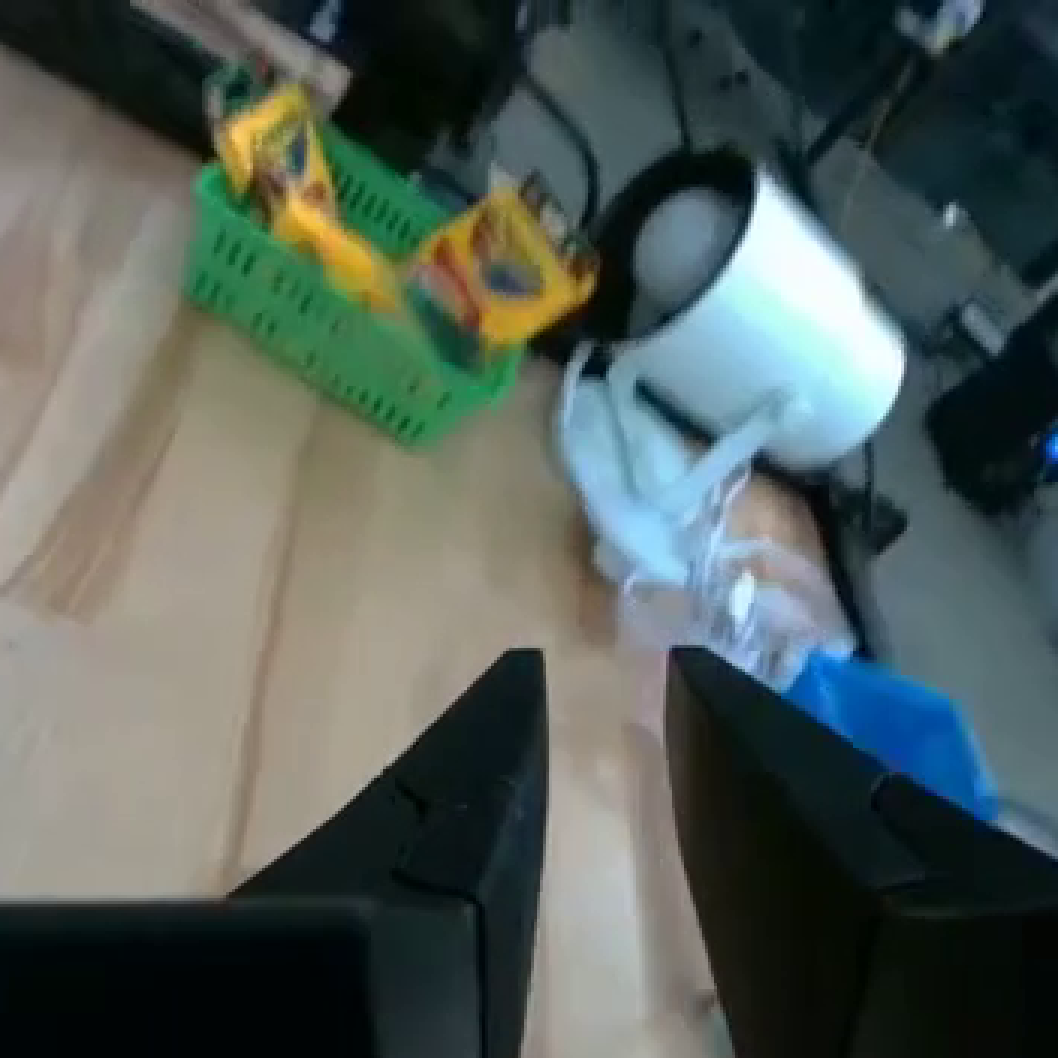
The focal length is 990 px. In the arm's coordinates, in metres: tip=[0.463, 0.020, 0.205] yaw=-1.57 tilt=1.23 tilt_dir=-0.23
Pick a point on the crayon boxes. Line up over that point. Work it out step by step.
Crayon boxes: at (480, 263)
Spot straight below the gripper: below the image
Offset right in the image ≈ 0.044 m
Offset up in the image ≈ 0.361 m
Image right, in the arm's axes = (cos(yaw), sin(yaw)) = (cos(-1.57), sin(-1.57)) = (0.001, -1.000)
Image up, in the arm's axes = (-sin(yaw), cos(yaw)) = (1.000, 0.001)
Move = offset right × image right + offset up × image up = 0.044 × (0.001, -1.000) + 0.361 × (1.000, 0.001) = (0.361, -0.044) m
Goal = tip + move = (0.463, 0.020) + (0.361, -0.044) = (0.824, -0.024) m
Distance to move = √(0.361² + (-0.044)²) = 0.364 m
Lined up already (within 0.02 m)? 0.364 ≥ 0.02, so no
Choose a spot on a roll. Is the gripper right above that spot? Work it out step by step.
Roll: at (767, 318)
Spot straight below the gripper: below the image
Offset right in the image ≈ 0.154 m
Offset up in the image ≈ 0.316 m
Image right, in the arm's axes = (cos(yaw), sin(yaw)) = (cos(-1.57), sin(-1.57)) = (0.001, -1.000)
Image up, in the arm's axes = (-sin(yaw), cos(yaw)) = (1.000, 0.001)
Move = offset right × image right + offset up × image up = 0.154 × (0.001, -1.000) + 0.316 × (1.000, 0.001) = (0.316, -0.154) m
Goal = tip + move = (0.463, 0.020) + (0.316, -0.154) = (0.779, -0.134) m
Distance to move = √(0.316² + (-0.154)²) = 0.352 m
Lined up (within 0.02 m)? 0.352 ≥ 0.02, so no
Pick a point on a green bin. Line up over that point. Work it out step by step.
Green bin: at (345, 290)
Spot straight below the gripper: below the image
Offset right in the image ≈ -0.013 m
Offset up in the image ≈ 0.295 m
Image right, in the arm's axes = (cos(yaw), sin(yaw)) = (cos(-1.57), sin(-1.57)) = (0.001, -1.000)
Image up, in the arm's axes = (-sin(yaw), cos(yaw)) = (1.000, 0.001)
Move = offset right × image right + offset up × image up = -0.013 × (0.001, -1.000) + 0.295 × (1.000, 0.001) = (0.295, 0.013) m
Goal = tip + move = (0.463, 0.020) + (0.295, 0.013) = (0.758, 0.033) m
Distance to move = √(0.295² + 0.013²) = 0.295 m
Lined up already (within 0.02 m)? 0.295 ≥ 0.02, so no
